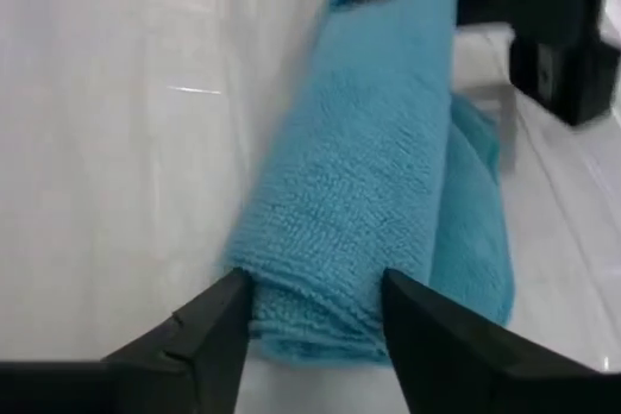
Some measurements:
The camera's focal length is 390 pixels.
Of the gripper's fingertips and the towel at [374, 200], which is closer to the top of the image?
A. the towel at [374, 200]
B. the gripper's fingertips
A
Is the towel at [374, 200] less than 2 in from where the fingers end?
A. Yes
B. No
A
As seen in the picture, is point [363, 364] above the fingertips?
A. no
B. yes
A
